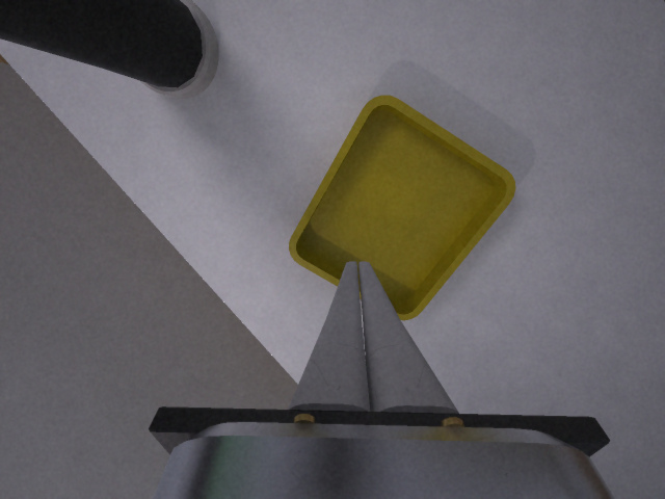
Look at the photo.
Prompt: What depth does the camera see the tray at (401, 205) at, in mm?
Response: 313

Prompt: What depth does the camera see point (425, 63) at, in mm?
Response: 272

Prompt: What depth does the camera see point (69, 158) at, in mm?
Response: 628

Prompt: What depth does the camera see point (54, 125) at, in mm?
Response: 646

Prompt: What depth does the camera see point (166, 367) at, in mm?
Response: 547

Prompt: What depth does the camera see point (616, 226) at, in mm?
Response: 304

